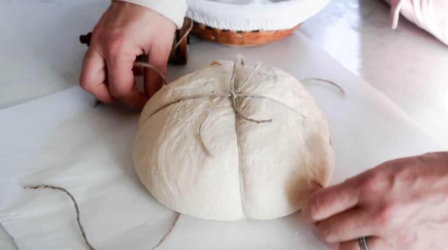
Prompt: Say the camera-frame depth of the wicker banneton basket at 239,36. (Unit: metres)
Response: 0.708

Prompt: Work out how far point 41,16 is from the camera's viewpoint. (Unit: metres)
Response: 0.803

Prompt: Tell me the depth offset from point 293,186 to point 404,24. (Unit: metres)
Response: 0.301

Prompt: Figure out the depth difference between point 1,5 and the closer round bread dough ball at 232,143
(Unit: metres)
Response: 0.311

